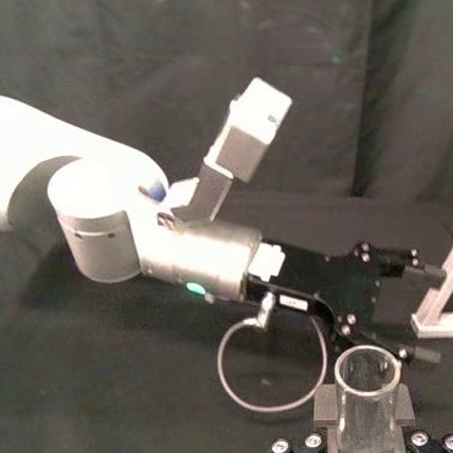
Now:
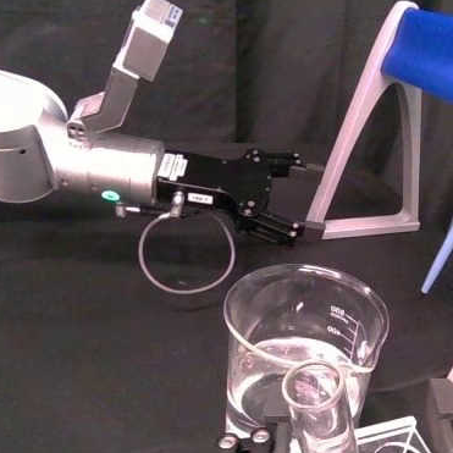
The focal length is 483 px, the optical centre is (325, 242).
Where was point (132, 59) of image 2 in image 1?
[227, 158]
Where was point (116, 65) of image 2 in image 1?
[210, 160]
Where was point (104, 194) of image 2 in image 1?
[189, 286]
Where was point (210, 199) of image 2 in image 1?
[305, 305]
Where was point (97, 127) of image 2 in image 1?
[187, 218]
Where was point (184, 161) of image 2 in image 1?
[282, 256]
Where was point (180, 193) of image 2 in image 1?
[271, 295]
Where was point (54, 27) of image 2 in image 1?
[184, 75]
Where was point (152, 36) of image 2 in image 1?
[249, 136]
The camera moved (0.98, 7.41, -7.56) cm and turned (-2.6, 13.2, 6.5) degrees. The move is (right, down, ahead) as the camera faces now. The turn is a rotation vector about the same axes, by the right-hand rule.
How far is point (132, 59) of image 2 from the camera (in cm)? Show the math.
In image 1: (227, 158)
Lens distortion: small
With the camera's turn undone = (227, 158) rotated by (2.6, -13.2, -6.5) degrees = (90, 147)
Disparity in y = 147 - 59 = 88 px
Pixels from centre = 147 - 242 = -95 px
Depth = (focal length × move down - pixels from centre × move ahead) / disparity = (483 × 7.41 - (-95) × (-7.56)) / 88 = (3579.03 - 718.2) / 88 = 2860.83 / 88 = 32.5 cm
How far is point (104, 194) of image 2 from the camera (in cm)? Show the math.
In image 1: (189, 286)
Lens distortion: small
With the camera's turn undone = (189, 286) rotated by (2.6, -13.2, -6.5) degrees = (65, 290)
Disparity in y = 290 - 194 = 96 px
Pixels from centre = 290 - 242 = 48 px
Depth = (focal length × move down - pixels from centre × move ahead) / disparity = (483 × 7.41 - 48 × (-7.56)) / 96 = (3579.03 - (-362.88)) / 96 = 3941.91 / 96 = 41.1 cm
